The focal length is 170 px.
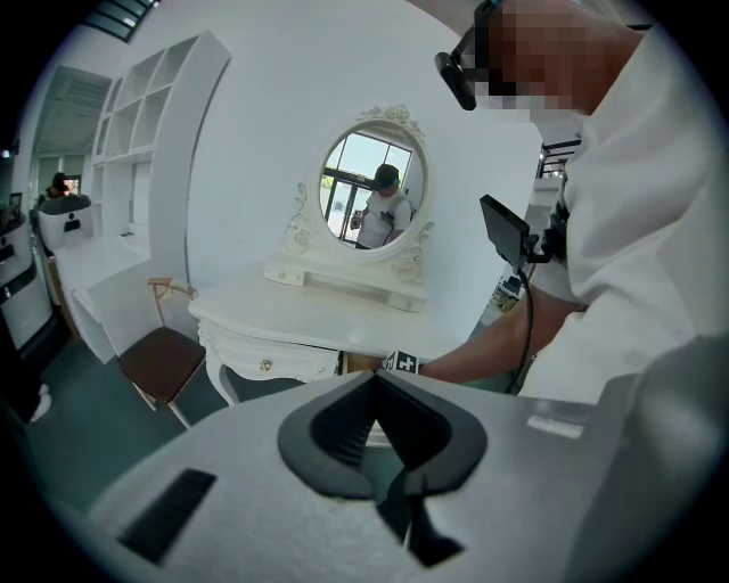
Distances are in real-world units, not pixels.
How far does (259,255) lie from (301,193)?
13.40 inches

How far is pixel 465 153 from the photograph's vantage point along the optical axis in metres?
0.575

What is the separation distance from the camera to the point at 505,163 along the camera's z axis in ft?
1.951

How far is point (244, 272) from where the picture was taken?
63.7 centimetres

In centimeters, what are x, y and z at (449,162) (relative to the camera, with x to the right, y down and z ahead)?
(34.9, -55.5, 59.4)

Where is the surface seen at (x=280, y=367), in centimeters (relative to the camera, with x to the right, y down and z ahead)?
(-25.2, 22.0, 44.2)

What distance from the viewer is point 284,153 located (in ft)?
1.773

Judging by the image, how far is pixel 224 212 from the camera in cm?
60.8

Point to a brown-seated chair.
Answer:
(158,358)

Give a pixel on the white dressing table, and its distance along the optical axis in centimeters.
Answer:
[332,319], 55.3 centimeters

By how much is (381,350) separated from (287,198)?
678mm

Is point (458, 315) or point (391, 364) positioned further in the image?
point (458, 315)

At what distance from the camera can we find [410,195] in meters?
0.675

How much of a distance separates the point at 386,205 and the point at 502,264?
2.434ft

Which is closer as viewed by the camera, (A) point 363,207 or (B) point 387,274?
(A) point 363,207

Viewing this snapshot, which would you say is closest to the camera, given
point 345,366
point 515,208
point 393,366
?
point 393,366

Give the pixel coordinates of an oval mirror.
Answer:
(370, 188)

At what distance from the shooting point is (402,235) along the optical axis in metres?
0.732

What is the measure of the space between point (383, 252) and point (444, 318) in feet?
1.751

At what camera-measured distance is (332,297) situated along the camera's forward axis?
67.7 cm
